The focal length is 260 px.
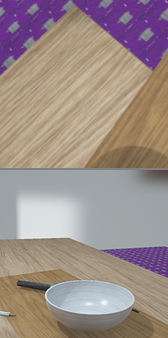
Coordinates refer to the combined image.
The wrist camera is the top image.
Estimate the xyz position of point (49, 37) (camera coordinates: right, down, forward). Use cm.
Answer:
(-7.1, -9.7, 53.9)

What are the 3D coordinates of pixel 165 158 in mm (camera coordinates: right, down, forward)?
(133, 123, 410)

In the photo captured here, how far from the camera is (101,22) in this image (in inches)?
59.05

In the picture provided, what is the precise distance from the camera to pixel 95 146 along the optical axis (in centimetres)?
44.8

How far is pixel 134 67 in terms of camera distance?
47.1 cm

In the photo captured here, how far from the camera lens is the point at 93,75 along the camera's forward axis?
0.488m

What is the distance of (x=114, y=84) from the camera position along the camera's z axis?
47.1 centimetres

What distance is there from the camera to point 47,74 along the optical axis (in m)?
0.514

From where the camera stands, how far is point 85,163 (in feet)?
1.454

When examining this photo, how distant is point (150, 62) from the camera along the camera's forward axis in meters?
1.349

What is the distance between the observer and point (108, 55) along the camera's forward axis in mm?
492
